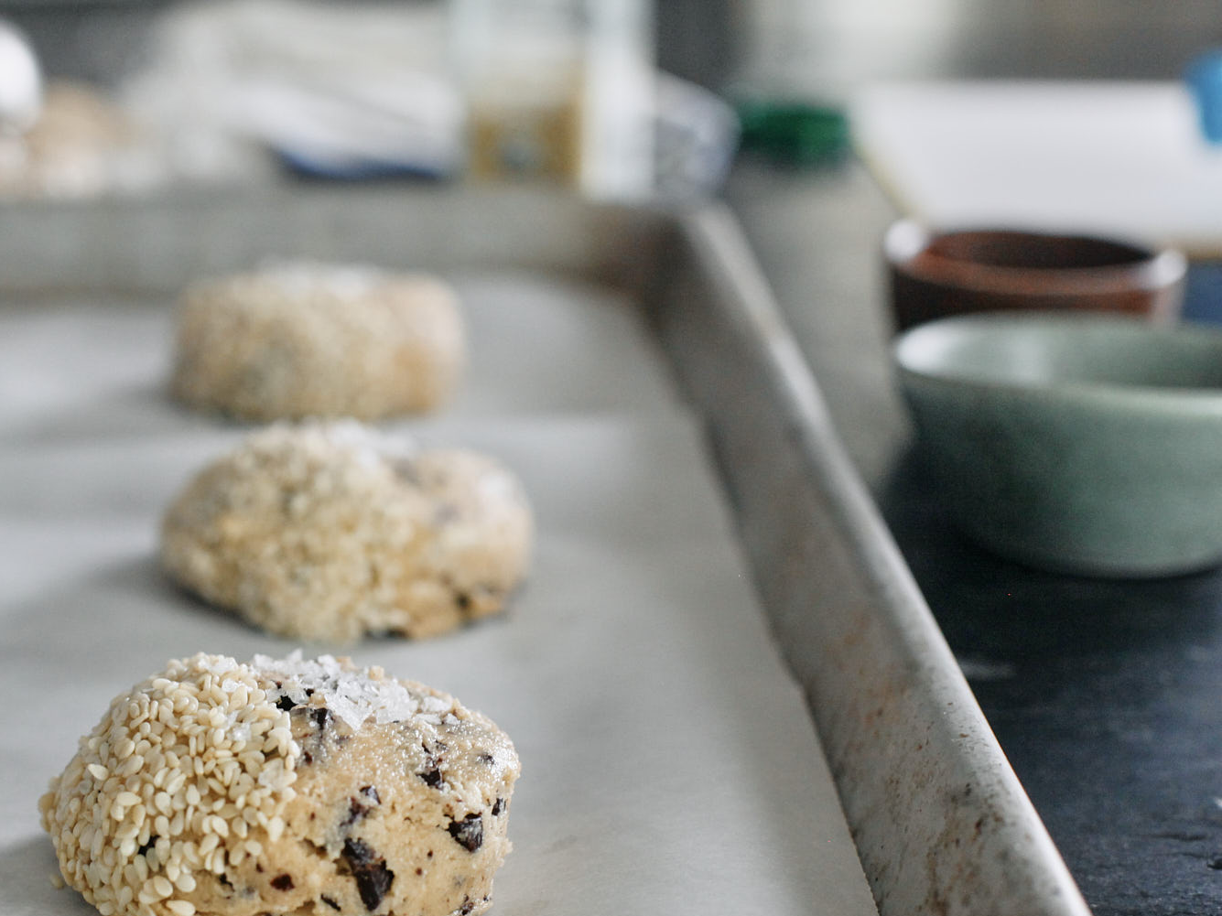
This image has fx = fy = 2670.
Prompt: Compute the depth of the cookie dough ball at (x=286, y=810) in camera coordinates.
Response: 415 mm

